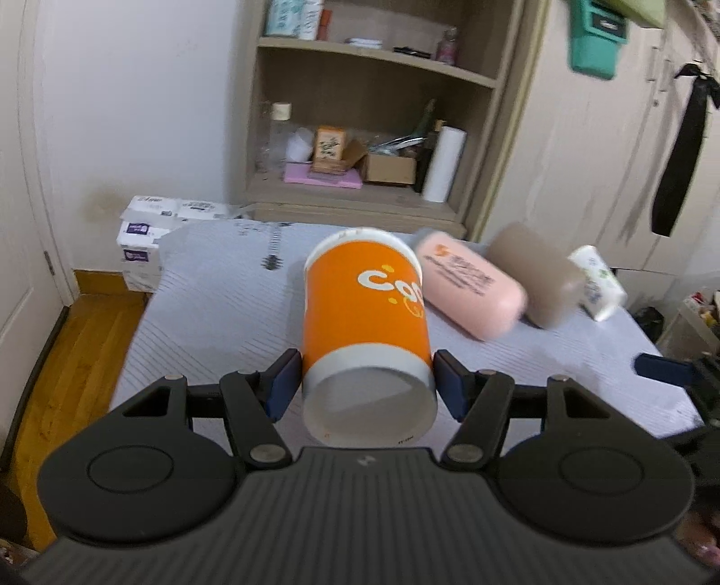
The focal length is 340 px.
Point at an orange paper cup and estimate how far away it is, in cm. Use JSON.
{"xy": [364, 310], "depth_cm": 14.6}
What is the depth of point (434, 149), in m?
0.74
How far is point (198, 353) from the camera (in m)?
0.22
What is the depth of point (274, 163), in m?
0.77
